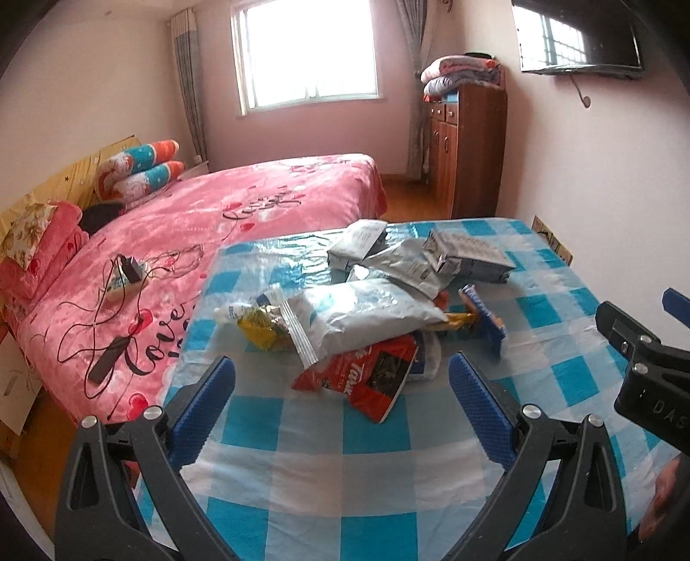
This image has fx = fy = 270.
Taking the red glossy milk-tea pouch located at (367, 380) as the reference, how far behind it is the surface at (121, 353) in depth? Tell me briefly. 7.3 inches more distance.
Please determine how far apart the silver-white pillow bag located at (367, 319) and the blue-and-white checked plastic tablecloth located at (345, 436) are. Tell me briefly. That's roughly 4.0 inches.
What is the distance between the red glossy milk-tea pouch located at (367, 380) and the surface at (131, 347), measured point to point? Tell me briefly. They're about 20.1 inches apart.
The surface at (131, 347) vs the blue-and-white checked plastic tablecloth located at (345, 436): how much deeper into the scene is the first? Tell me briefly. My estimate is 8.7 inches.
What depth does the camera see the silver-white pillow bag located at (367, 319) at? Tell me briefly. Roughly 8.4 inches.
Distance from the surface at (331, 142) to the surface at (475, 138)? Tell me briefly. I get 60.7 inches.
